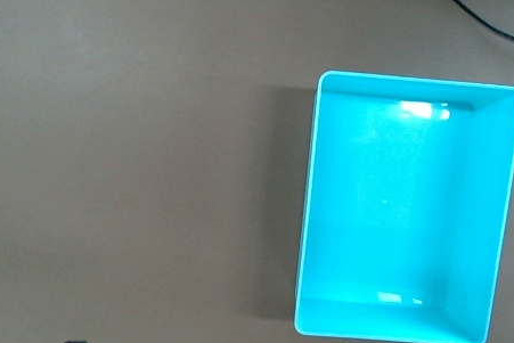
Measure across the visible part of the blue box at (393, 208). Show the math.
Physical span ≈ 25.0 cm
Edge pixels: (306, 200), (504, 220)
Apparent span = √((504 - 306)² + (220 - 200)²) = 199 px
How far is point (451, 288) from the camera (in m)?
0.63
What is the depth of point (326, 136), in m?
0.61
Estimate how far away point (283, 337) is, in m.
0.65
